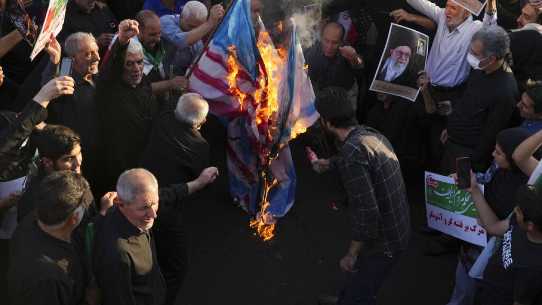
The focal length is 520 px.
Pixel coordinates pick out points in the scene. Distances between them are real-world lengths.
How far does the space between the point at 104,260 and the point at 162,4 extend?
4.61 m

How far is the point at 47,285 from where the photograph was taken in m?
2.84

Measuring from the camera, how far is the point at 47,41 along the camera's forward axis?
12.9 feet

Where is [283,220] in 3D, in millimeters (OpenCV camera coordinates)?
(141, 769, 5879)

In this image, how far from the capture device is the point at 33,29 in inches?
158

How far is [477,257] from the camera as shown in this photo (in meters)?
4.21

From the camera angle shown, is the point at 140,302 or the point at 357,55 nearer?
the point at 140,302

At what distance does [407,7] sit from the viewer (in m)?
6.65

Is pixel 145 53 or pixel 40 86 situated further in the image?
pixel 145 53

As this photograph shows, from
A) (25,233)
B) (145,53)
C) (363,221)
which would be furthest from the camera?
(145,53)

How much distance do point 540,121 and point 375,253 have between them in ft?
6.51

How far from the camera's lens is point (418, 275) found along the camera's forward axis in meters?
5.09

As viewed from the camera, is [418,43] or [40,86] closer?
[40,86]

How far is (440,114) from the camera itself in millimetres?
6102

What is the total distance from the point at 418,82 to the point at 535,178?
234 cm

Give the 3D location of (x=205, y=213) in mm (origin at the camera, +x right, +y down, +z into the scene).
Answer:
(-748, 704, 5938)

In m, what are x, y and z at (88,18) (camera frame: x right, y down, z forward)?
(-2.17, -1.59, 6.16)

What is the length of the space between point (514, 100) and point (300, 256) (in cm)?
257

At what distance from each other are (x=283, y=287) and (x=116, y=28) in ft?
12.7

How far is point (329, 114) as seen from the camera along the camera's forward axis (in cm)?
376

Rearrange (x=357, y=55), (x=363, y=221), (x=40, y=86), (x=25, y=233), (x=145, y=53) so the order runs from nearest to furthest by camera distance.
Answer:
(x=25, y=233), (x=363, y=221), (x=40, y=86), (x=145, y=53), (x=357, y=55)

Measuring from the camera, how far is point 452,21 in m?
5.81

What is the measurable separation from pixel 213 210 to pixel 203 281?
1.21m
